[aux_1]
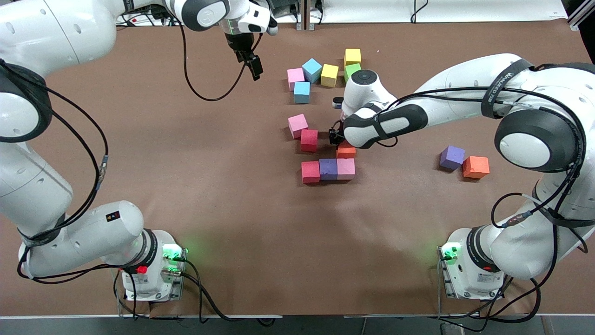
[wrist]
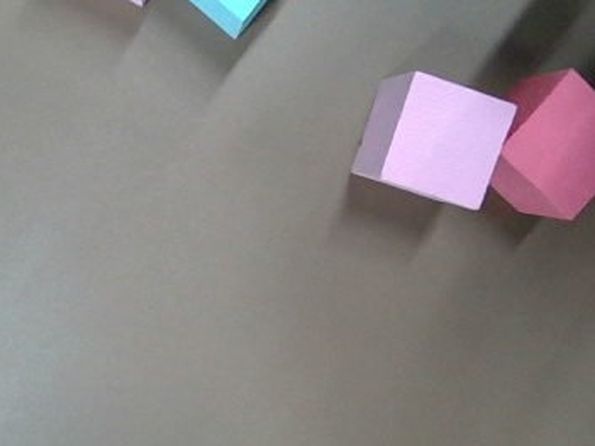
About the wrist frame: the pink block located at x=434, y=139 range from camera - 0.35 m
